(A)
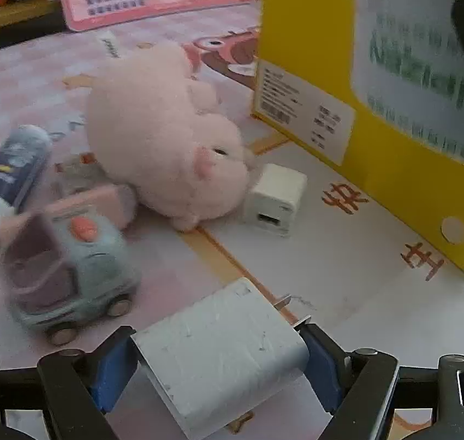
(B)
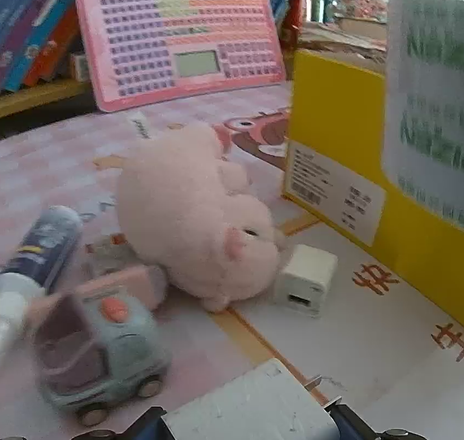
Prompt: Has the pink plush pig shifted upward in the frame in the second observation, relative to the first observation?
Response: no

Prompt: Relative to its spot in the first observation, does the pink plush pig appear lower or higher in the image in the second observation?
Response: lower

